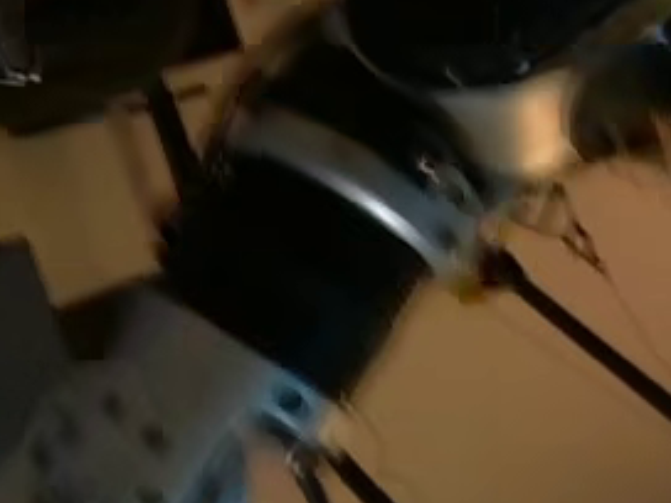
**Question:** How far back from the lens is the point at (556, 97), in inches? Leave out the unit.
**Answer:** 10.2

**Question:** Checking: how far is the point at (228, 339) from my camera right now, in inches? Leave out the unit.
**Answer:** 9.6

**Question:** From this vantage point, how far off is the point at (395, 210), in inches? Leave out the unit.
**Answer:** 10.1

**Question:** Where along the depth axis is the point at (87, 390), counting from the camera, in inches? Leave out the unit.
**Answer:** 9.6

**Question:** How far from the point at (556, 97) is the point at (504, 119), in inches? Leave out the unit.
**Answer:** 0.6

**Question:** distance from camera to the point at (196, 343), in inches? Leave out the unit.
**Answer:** 9.6

